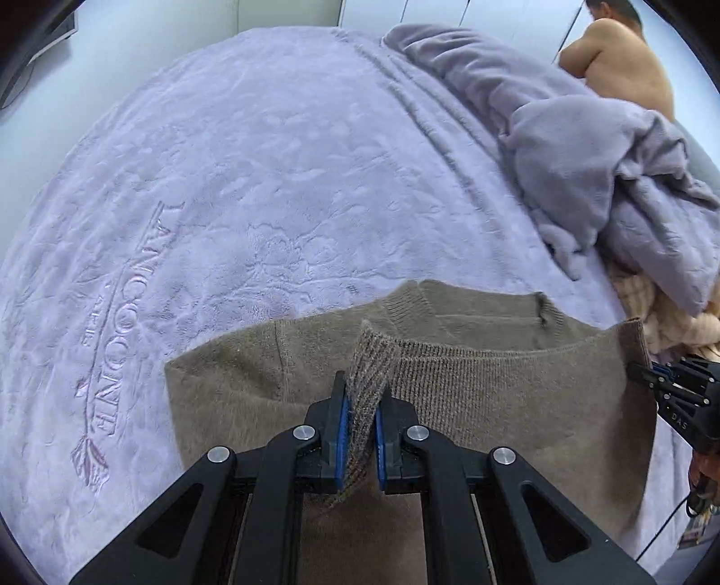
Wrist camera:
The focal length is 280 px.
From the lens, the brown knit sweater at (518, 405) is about six inches away.
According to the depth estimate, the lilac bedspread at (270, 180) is nine inches from the camera.
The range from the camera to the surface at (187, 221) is seven inches.
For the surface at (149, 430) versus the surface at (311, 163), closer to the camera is the surface at (149, 430).
